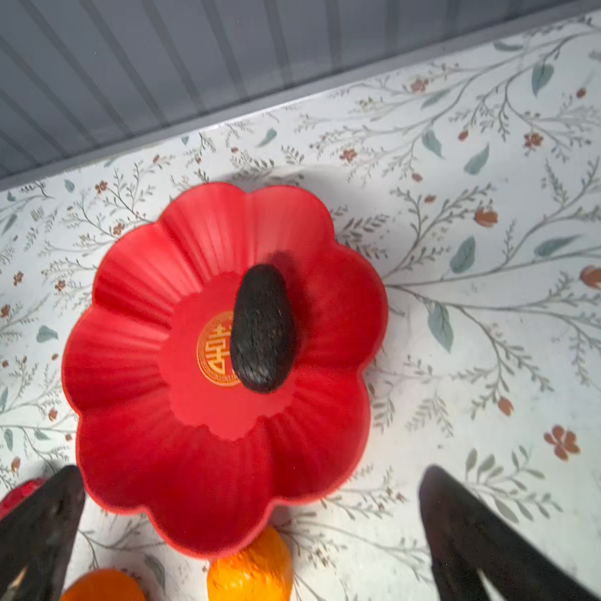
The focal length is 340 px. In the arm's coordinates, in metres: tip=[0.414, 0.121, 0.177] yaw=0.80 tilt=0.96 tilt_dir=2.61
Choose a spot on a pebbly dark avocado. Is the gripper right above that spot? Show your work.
Pebbly dark avocado: at (260, 331)
Where the gripper would land: (315, 475)
Offset right in the picture ≈ -0.028 m
Offset up in the picture ≈ 0.084 m
Picture right, in the arm's axes = (cos(yaw), sin(yaw)) = (cos(0.80), sin(0.80)) = (0.697, 0.717)
Picture up, in the arm's axes = (-sin(yaw), cos(yaw)) = (-0.717, 0.697)
Move = offset right × picture right + offset up × picture up = -0.028 × (0.697, 0.717) + 0.084 × (-0.717, 0.697) = (-0.080, 0.038) m
New position = tip + move = (0.414, 0.121) + (-0.080, 0.038) = (0.334, 0.159) m
Distance to move = √((-0.080)² + 0.038²) = 0.089 m
Lined up (within 0.02 m)? 0.089 ≥ 0.02, so no
